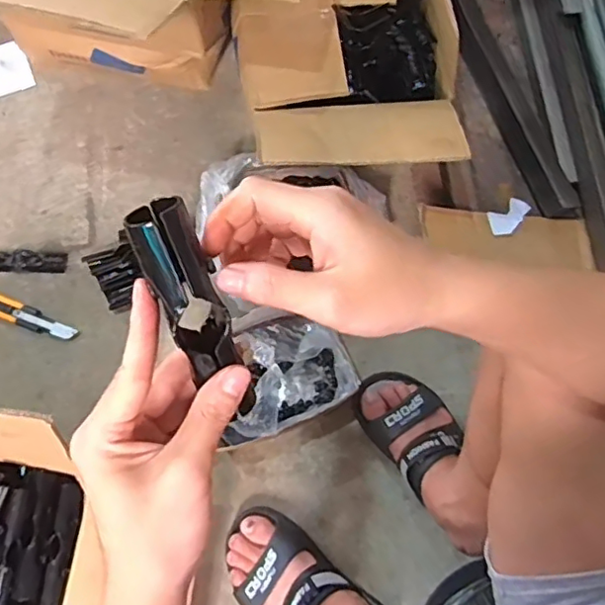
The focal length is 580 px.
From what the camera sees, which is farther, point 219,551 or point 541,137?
point 541,137

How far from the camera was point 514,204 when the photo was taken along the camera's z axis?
2.781ft

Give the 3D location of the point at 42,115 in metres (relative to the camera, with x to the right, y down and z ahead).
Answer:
(-0.420, -0.303, 0.933)

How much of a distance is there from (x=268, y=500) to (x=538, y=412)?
0.47 m

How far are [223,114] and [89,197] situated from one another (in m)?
0.26

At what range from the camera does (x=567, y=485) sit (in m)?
0.44

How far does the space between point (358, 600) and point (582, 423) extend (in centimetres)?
42.7

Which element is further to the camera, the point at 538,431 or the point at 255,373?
the point at 255,373

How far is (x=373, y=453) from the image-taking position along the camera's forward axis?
0.81 meters

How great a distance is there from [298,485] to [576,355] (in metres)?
0.55

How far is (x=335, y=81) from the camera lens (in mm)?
775

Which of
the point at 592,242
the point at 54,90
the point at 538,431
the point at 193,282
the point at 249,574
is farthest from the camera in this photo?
the point at 54,90

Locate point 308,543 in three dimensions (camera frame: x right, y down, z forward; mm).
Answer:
(9, 306, 771)

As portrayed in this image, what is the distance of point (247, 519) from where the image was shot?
2.548ft

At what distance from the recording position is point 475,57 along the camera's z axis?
0.90m

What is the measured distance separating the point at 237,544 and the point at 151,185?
0.53 m

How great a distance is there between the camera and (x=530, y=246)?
83.1 centimetres

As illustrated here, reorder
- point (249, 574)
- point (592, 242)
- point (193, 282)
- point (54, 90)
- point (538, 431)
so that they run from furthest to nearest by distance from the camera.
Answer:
point (54, 90) > point (592, 242) > point (249, 574) > point (538, 431) > point (193, 282)

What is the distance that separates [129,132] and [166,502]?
75.8 cm

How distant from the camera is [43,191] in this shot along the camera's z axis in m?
0.91

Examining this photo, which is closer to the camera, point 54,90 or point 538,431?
point 538,431

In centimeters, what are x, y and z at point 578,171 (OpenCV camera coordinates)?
(41.9, -19.9, 86.5)

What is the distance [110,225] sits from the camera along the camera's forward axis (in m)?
0.90
